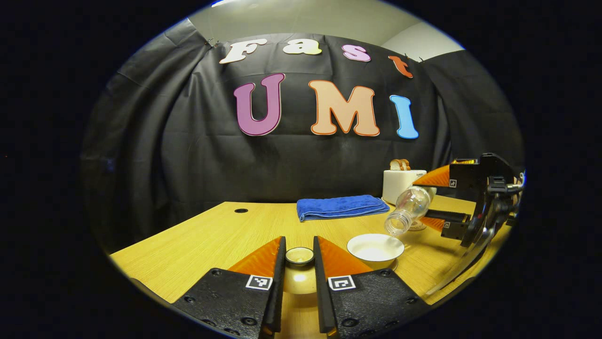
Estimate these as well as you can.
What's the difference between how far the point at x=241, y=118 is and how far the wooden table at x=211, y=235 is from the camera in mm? 322
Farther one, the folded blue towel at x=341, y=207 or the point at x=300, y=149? point at x=300, y=149
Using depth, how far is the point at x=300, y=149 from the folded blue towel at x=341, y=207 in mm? 321
